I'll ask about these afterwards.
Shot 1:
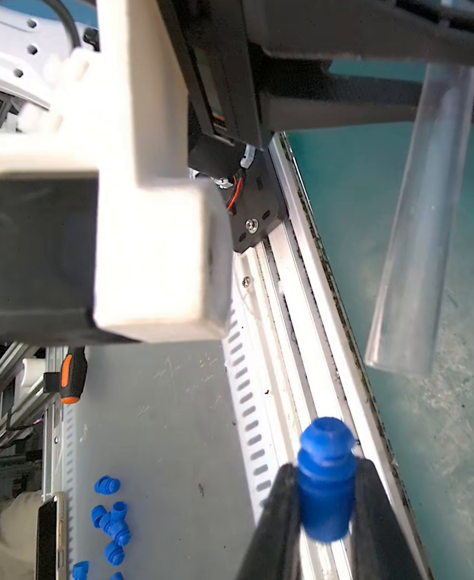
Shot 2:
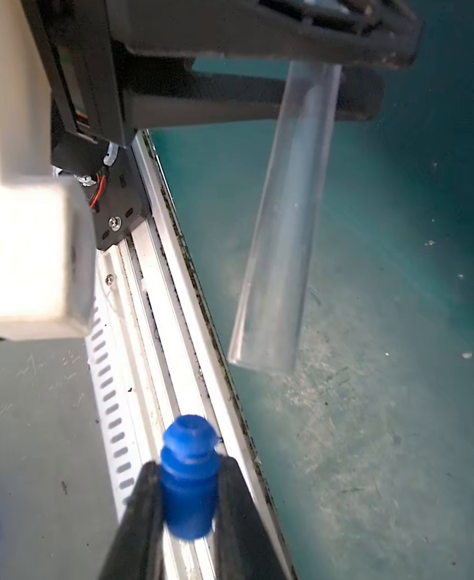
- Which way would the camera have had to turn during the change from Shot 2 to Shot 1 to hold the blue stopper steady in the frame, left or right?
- right
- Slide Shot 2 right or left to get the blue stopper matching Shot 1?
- right
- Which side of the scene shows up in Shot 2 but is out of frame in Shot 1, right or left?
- right
